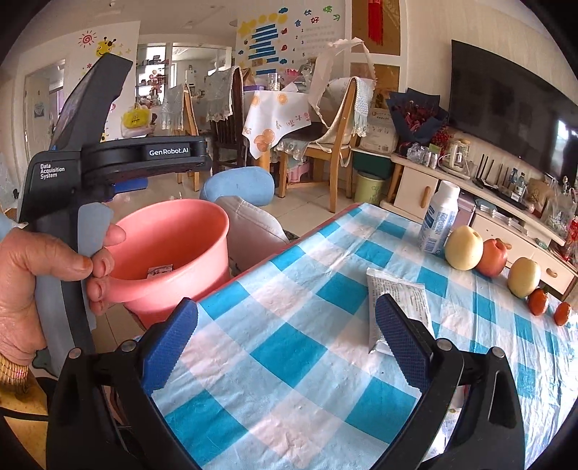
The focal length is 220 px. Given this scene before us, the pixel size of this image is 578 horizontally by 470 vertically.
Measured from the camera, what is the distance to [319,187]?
6.097 ft

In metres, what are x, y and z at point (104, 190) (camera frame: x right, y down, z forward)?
(-0.119, -0.030, 0.107)

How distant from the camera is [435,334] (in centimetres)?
20.7

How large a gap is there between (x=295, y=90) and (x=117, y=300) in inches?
57.11

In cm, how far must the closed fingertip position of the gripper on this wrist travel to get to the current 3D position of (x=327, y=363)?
11.1

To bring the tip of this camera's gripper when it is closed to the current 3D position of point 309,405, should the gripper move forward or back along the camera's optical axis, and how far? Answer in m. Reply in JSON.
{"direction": "forward", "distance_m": 0.020}

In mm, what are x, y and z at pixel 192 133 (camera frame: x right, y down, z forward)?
(-711, -784, 1455)

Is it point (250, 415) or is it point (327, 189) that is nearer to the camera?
point (250, 415)

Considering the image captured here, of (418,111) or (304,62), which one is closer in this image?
(418,111)

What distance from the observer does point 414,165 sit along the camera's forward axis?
113.4cm

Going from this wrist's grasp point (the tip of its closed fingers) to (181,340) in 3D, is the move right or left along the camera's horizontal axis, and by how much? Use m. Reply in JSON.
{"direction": "left", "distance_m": 0.049}

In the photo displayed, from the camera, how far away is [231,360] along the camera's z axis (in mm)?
184

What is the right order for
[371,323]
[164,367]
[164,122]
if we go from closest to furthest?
[164,367] < [371,323] < [164,122]

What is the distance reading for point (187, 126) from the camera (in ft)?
4.681

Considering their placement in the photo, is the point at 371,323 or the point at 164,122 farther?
the point at 164,122

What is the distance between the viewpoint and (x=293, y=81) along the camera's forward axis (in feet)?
3.971

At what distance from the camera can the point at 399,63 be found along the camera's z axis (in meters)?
1.086

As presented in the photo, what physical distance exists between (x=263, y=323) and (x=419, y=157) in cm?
132.9

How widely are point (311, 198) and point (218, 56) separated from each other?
426.9 centimetres

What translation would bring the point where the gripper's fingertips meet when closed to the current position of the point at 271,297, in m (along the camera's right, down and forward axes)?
(-0.018, 0.037, 0.130)

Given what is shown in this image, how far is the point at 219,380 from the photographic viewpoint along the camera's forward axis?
0.164 metres

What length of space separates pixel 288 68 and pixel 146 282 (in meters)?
2.272

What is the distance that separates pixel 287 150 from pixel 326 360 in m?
1.402

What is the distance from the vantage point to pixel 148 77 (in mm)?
2563

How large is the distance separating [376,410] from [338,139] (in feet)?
4.323

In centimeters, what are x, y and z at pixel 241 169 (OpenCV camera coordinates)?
(-13.4, -20.2, 64.6)

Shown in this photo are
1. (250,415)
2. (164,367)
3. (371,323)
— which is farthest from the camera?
(371,323)
